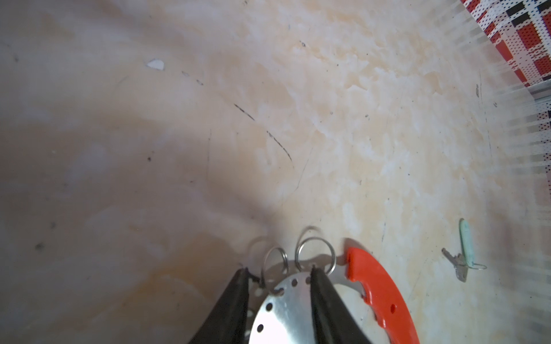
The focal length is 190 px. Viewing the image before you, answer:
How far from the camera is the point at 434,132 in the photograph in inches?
8.84

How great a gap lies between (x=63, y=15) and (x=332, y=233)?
0.172 meters

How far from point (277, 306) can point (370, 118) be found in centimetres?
15.4

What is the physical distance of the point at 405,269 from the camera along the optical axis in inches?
6.59

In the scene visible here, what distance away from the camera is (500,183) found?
12.14 inches

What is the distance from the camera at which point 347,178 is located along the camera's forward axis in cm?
14.9

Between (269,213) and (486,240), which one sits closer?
(269,213)

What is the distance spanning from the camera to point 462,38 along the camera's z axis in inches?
12.22

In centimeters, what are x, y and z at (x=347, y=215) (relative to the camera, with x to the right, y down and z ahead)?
(5.1, 3.2, 14.4)

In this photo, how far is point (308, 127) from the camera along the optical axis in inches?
5.40

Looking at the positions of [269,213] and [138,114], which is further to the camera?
[269,213]

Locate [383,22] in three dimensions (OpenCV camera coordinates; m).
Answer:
(0.108, -0.145, 0.202)

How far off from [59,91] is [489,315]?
16.66 inches

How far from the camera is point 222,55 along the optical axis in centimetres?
11.4

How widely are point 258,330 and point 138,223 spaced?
7.6cm

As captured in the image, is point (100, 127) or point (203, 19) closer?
point (100, 127)

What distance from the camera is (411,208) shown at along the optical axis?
0.184 m

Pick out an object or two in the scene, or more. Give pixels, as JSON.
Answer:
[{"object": "keyring", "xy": [286, 309]}]
